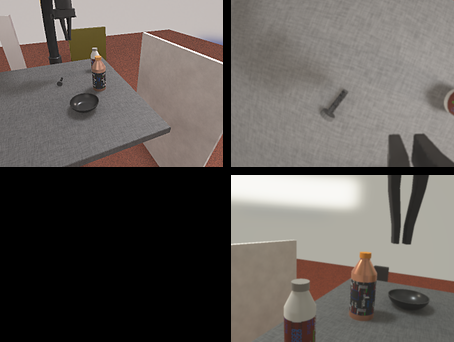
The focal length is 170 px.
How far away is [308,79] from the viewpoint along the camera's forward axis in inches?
12.86

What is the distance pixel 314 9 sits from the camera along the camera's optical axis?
311mm

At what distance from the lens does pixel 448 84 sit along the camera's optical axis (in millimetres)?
281

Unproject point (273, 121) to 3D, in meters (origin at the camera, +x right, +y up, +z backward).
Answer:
(-0.158, -0.081, -0.351)

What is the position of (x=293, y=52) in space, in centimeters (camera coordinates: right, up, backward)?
(-9.9, 6.1, -32.6)

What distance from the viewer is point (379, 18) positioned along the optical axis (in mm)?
292

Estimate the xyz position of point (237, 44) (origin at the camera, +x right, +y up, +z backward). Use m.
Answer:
(-0.257, 0.095, -0.350)

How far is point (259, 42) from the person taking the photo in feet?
1.111

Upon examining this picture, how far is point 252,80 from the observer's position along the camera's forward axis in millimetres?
351

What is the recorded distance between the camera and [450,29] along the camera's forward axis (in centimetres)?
26.9

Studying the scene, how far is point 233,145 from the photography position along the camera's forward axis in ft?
1.269

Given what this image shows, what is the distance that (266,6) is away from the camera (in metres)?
0.328
